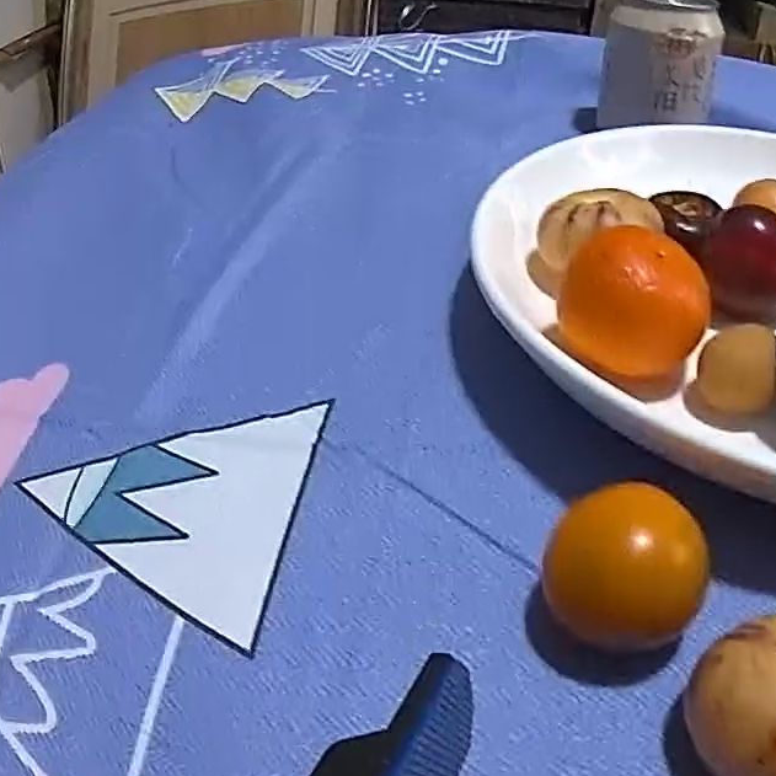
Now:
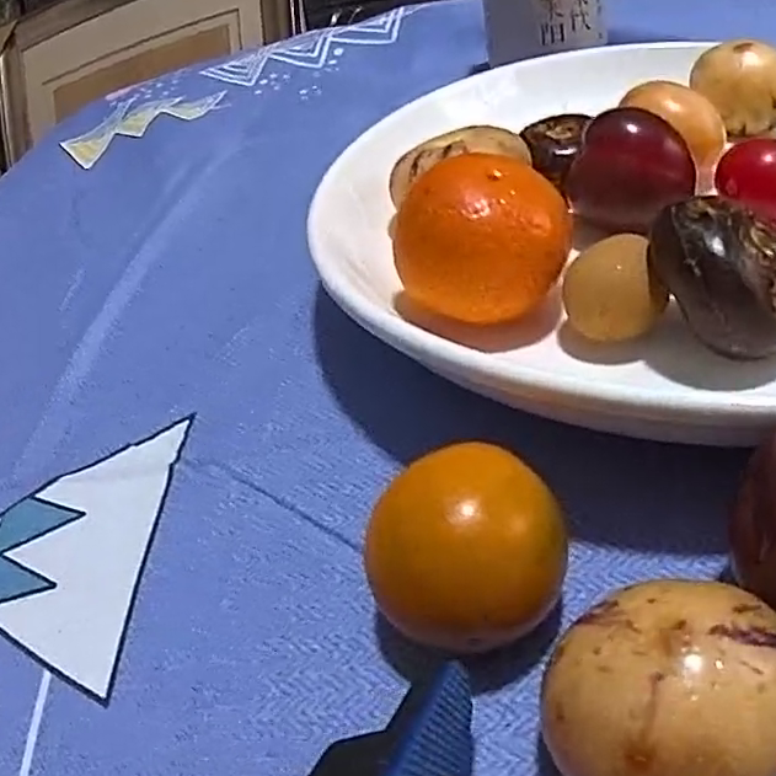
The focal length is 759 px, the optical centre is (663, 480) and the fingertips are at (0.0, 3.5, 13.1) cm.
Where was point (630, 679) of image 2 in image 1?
out of view
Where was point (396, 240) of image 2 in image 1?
[557, 286]
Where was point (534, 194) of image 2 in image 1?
[687, 275]
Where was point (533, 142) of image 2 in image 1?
[663, 213]
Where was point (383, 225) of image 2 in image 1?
[524, 261]
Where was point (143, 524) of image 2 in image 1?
[285, 495]
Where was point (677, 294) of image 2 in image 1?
out of view
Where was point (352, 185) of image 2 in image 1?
[505, 220]
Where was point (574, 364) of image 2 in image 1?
[702, 425]
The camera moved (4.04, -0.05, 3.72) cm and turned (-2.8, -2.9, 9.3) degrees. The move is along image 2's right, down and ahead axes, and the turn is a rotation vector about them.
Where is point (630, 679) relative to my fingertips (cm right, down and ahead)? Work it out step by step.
In image 1: out of view, so can't triangulate
Estimated depth ≈ 10.7 cm
Right of the camera = (x − centre x) × depth / focal length = (630 − 663) × 10.7 / 759 = -0.5 cm
Down from the camera = (y − centre y) × depth / focal length = (679 − 480) × 10.7 / 759 = 2.8 cm
Offset = (right, down, depth) − fingertips = (-0.5, 2.8, 10.7) − (0.0, 3.5, 13.1) = (-0.5, -0.7, -2.4) cm
Would closing now pinch that exact spot? maybe
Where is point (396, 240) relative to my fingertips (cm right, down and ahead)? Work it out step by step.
In image 1: (557, 286)
Lens distortion: too large to triangulate
Estimated depth ≈ 17.7 cm
Right of the camera ≈ -6.8 cm
Down from the camera ≈ -6.1 cm
Offset = (right, down, depth) − fingertips = (-6.8, -6.1, 17.7) − (0.0, 3.5, 13.1) = (-6.8, -9.6, 4.6) cm
Would closing now pinch that exact spot? no
